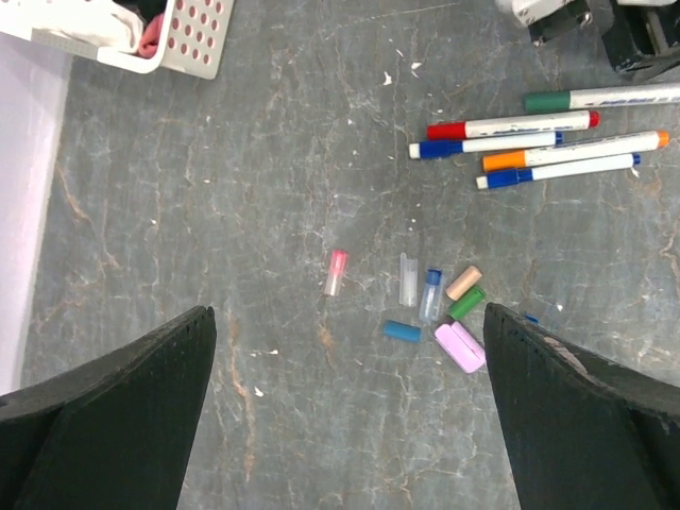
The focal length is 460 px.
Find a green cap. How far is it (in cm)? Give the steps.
Location: (547, 101)
Edges: (524, 103), (569, 101)
Span in the image = √((569 − 524)² + (103 − 101)²) = 45 px
Real span ≈ 3.1 cm
Distance = focal length × real span / span in the image = 460 × 3.1 / 45 = 31.7 cm
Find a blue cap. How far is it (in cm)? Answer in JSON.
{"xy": [431, 278], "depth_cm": 37.3}
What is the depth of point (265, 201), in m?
0.428
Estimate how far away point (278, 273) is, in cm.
43.1
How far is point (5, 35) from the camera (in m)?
0.451
